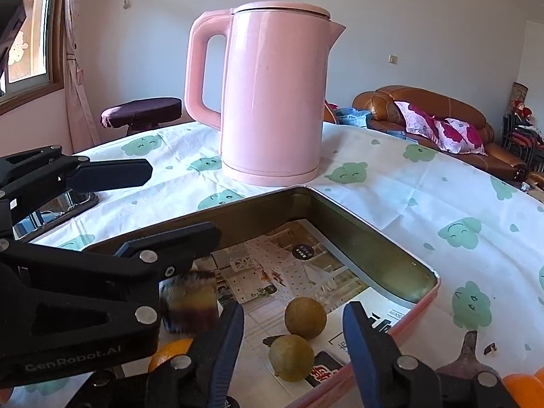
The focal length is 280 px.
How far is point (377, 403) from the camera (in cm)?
6.5
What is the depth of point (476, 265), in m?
0.249
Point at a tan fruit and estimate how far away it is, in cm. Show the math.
Position in the image: (304, 313)
Edges: (286, 309), (325, 325)
Apparent size = sqrt((325 - 286)**2 + (325 - 309)**2) = 42 px
Physical size ~ 2.6 cm
Depth = focal length * physical size / apparent size = 280 * 2.6 / 42 = 17.3 cm
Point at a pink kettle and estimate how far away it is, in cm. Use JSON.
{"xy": [279, 44], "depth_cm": 25.2}
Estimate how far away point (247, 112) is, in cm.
30.5
